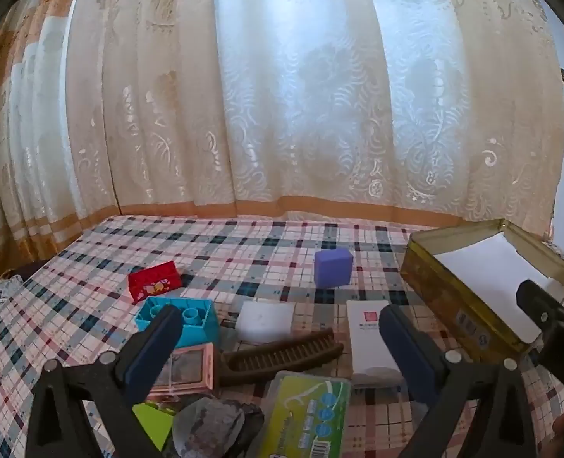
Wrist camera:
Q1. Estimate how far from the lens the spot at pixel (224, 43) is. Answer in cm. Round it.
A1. 28

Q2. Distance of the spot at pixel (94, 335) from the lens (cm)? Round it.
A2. 17

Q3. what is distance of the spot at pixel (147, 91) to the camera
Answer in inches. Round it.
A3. 13

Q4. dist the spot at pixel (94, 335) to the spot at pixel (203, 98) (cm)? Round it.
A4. 37

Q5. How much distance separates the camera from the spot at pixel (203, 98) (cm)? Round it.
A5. 33

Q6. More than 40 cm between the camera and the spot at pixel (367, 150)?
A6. No.

